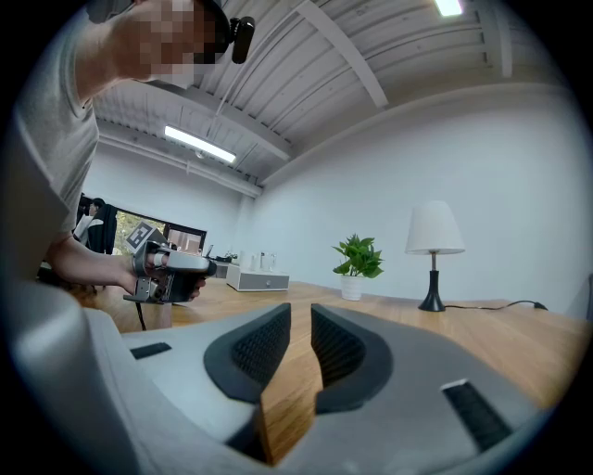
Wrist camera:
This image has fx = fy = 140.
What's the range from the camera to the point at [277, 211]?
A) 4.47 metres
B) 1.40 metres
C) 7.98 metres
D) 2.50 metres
D)
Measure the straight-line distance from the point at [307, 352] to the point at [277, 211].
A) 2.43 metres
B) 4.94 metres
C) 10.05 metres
A)
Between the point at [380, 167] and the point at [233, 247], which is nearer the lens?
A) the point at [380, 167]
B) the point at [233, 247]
A)
